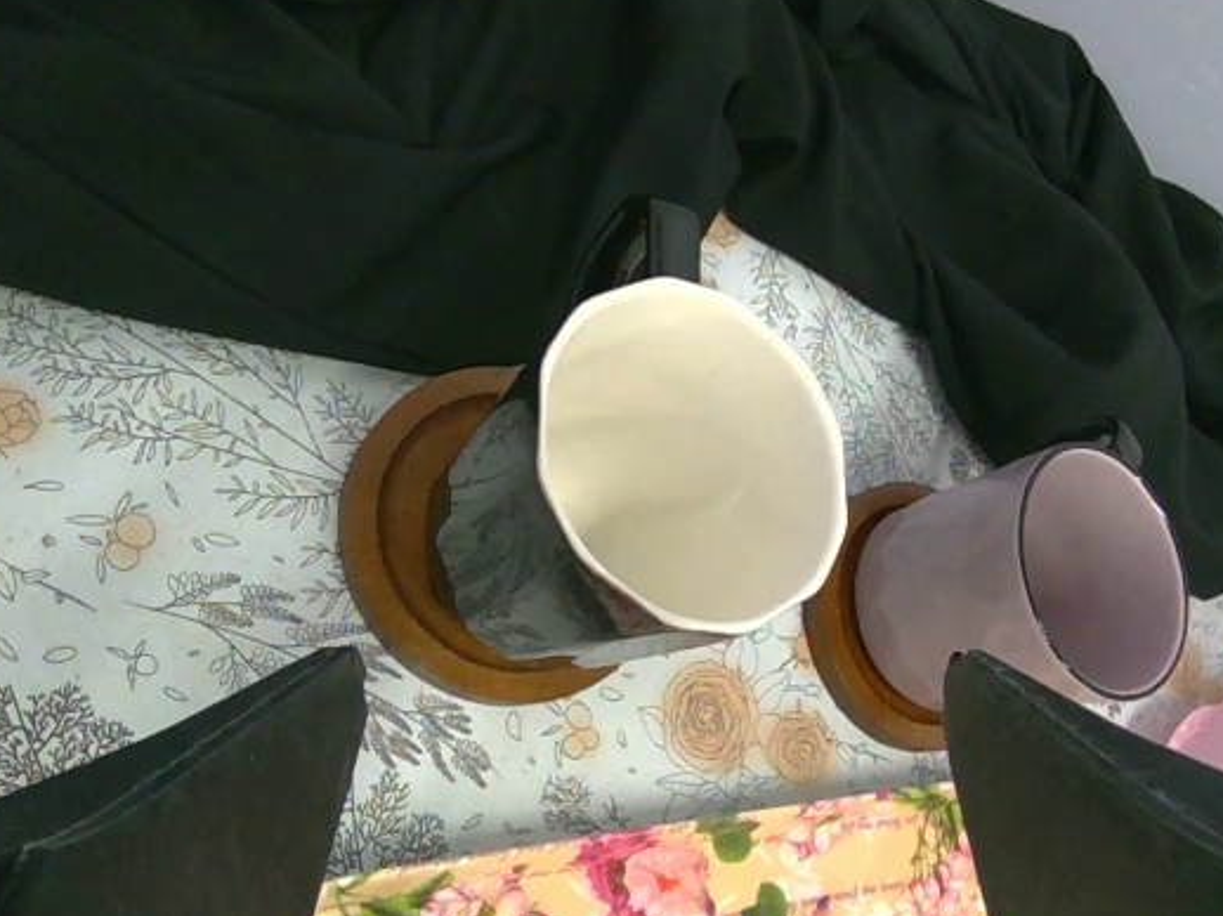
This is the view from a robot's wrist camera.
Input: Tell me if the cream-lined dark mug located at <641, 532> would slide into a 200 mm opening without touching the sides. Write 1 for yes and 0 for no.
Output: 1
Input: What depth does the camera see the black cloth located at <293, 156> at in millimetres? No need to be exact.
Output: 291 mm
